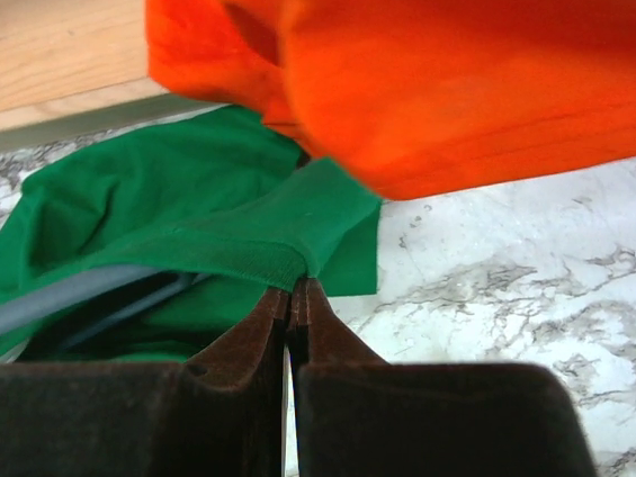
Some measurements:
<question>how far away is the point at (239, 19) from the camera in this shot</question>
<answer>about 226 mm</answer>
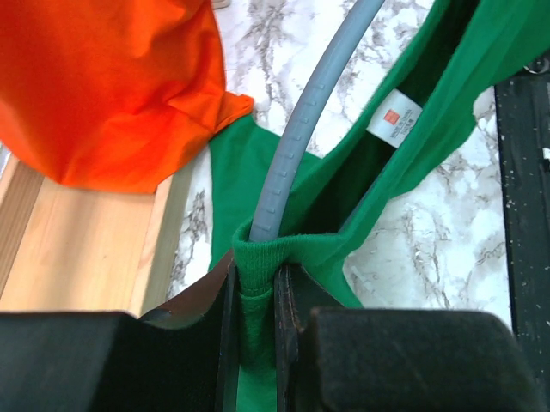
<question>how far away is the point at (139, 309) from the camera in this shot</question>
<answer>about 363 mm</answer>
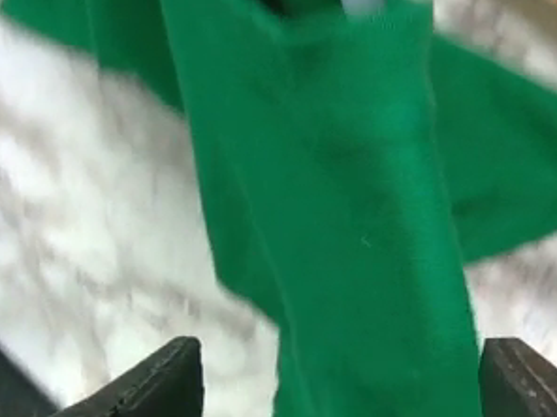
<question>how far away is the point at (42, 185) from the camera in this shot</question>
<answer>about 528 mm</answer>
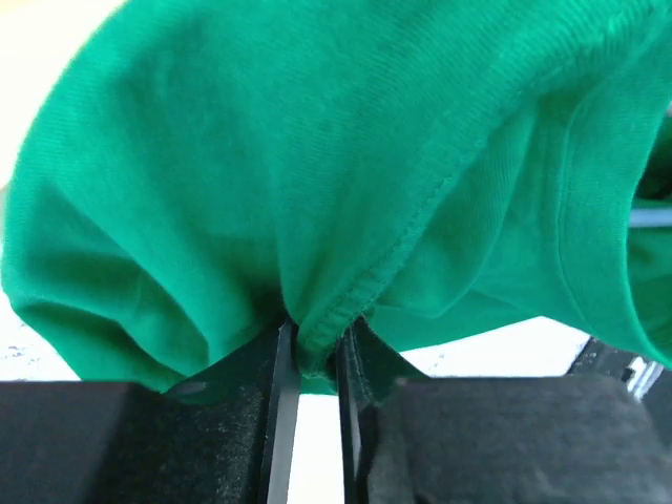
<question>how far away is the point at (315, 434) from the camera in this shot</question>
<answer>about 315 mm</answer>
